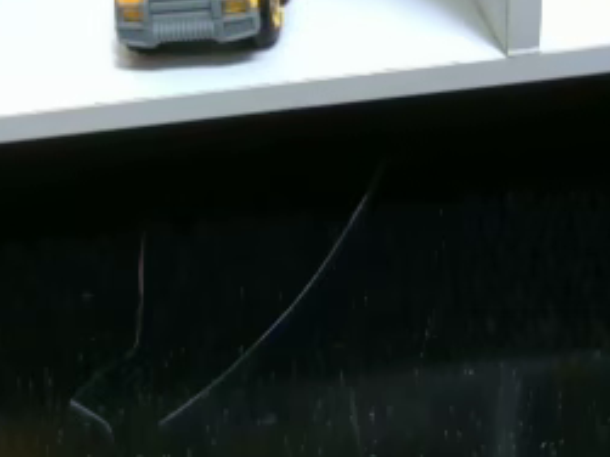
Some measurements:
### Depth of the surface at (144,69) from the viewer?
31.6 centimeters

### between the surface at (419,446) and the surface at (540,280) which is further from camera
the surface at (540,280)

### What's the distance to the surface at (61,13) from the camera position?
37.3 centimeters

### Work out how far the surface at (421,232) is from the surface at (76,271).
16.1 centimeters

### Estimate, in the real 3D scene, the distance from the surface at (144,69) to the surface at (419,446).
17.8 centimeters

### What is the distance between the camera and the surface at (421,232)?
36.4 centimeters

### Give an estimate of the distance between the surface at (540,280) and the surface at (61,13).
25.3 centimeters

